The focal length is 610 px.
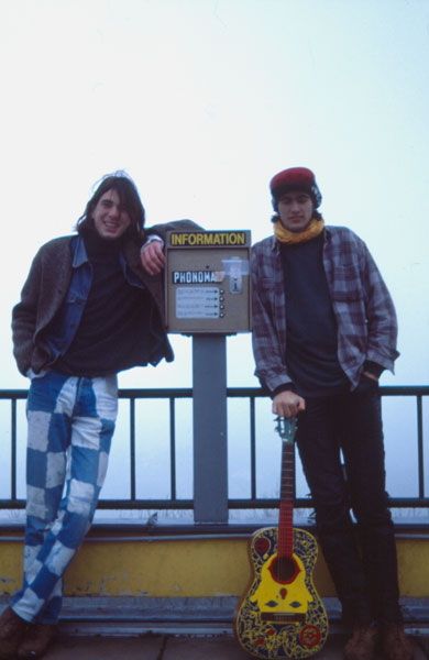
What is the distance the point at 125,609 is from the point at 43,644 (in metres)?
0.55

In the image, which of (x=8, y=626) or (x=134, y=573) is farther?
(x=134, y=573)

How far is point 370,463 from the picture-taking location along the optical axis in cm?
271

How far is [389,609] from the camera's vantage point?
2.66m

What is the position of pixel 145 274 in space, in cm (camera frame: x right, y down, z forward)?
(-32, -26, 290)

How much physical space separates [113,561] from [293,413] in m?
1.30

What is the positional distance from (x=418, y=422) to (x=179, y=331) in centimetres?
143

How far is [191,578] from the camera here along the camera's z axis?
10.4ft

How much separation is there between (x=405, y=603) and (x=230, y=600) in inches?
35.1

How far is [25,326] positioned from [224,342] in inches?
39.0

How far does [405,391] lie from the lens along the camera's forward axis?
3330 mm

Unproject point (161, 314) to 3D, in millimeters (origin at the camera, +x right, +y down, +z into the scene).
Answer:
(-253, -76, 2918)

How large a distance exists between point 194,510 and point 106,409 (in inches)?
31.0

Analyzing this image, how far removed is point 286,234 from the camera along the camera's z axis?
2.77 meters

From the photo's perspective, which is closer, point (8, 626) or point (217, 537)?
point (8, 626)

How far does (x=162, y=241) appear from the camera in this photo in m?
3.00

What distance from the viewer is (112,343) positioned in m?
2.84

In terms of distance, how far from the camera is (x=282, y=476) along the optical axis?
8.98ft

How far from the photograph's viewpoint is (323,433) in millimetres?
2768

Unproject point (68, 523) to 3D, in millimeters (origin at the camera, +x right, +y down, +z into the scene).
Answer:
(-635, 841, 2676)
